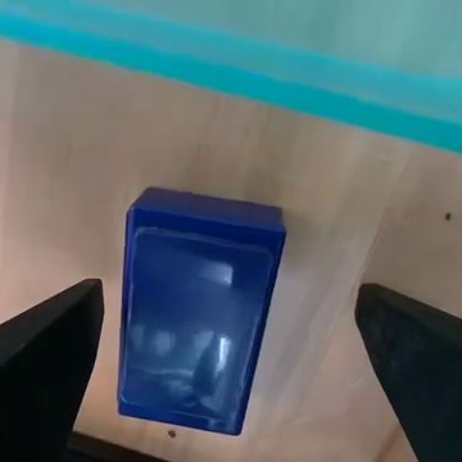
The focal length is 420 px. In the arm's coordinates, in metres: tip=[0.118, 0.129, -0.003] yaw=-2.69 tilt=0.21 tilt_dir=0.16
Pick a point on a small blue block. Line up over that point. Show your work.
Small blue block: at (205, 241)
Spot straight below the gripper: (233, 307)
Offset right in the picture ≈ -0.005 m
Offset up in the picture ≈ 0.021 m
Picture right, in the arm's axes = (cos(yaw), sin(yaw)) = (cos(-2.69), sin(-2.69)) = (-0.900, -0.436)
Picture up, in the arm's axes = (-sin(yaw), cos(yaw)) = (0.436, -0.900)
Move = offset right * picture right + offset up * picture up = -0.005 * (-0.900, -0.436) + 0.021 * (0.436, -0.900) = (0.014, -0.017) m
Goal = tip + move = (0.118, 0.129) + (0.014, -0.017) = (0.132, 0.112) m
Distance to move = sqrt(0.014^2 + (-0.017)^2) = 0.022 m
Lined up before the move (within 0.02 m)? 0.022 >= 0.02, so no
